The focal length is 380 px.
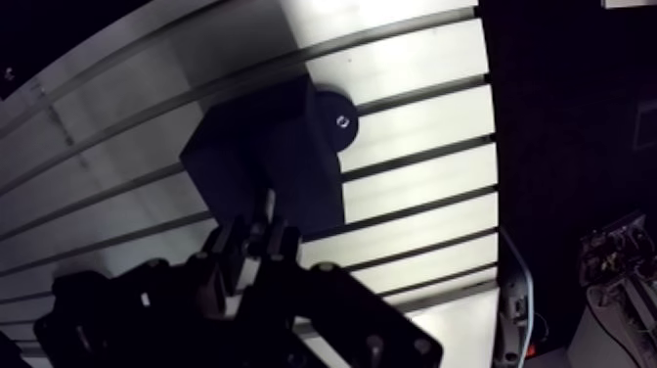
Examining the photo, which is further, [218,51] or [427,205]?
[427,205]

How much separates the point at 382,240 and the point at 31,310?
1.676 feet

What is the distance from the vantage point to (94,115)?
249 millimetres

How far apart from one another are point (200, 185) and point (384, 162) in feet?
0.471

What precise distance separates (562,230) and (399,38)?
1.863 meters

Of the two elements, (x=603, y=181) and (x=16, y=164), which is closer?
(x=16, y=164)

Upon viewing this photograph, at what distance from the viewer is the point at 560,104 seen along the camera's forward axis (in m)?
1.249

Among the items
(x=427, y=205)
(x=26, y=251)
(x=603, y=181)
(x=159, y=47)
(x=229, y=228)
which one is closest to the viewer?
(x=229, y=228)

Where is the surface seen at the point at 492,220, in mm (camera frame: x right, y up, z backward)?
(153, -24, -318)

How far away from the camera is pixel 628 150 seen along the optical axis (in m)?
1.374

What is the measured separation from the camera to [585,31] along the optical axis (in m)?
1.068

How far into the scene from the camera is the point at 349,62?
0.236 meters

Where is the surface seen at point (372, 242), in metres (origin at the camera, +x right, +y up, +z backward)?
(0.043, -0.043, -0.330)

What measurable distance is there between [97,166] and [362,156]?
0.221 m

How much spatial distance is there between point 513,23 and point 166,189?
1248mm

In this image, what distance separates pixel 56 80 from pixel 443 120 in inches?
11.87

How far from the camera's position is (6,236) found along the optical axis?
0.328 m

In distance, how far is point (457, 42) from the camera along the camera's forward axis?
0.228 meters

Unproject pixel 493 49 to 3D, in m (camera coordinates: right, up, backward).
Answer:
(0.582, 0.499, -1.130)

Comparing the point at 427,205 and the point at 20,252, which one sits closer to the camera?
the point at 427,205

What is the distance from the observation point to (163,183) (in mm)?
288

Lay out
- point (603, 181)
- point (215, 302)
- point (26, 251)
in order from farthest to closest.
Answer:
point (603, 181), point (26, 251), point (215, 302)

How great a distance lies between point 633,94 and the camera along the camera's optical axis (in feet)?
3.972
